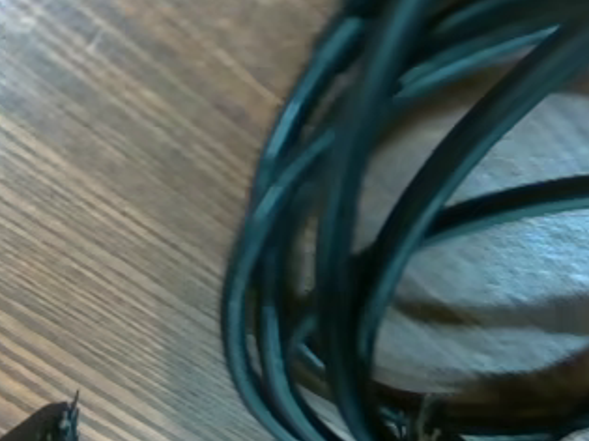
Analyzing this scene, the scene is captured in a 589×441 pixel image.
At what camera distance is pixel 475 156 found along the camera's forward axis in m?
0.088

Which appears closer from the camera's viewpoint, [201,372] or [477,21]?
[477,21]

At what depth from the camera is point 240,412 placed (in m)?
0.148

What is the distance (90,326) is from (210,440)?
0.046 meters

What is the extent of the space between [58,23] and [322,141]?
0.048 metres

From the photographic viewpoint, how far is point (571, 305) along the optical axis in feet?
0.445

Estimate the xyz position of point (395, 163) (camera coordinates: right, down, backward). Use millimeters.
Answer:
(19, -11, -115)

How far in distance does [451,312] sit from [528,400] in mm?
35

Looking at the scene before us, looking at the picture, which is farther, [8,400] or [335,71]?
[8,400]

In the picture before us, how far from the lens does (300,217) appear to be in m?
0.108

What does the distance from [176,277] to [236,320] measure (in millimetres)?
20

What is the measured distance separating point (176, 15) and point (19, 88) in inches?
1.22

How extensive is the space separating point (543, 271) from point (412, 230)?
5.0 centimetres

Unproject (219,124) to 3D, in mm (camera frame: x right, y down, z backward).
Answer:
(-14, -17, -109)

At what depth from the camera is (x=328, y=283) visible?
102 mm

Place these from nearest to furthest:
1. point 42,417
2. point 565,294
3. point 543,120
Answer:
point 42,417
point 543,120
point 565,294

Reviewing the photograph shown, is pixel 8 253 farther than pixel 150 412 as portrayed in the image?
No

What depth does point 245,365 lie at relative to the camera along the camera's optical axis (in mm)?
120

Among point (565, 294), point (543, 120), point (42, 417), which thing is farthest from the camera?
point (565, 294)

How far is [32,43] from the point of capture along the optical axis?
3.91 inches

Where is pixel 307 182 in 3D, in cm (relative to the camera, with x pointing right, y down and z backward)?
(0.2, -0.6, -10.0)

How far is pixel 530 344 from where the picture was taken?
0.141 m

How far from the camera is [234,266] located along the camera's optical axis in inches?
4.22
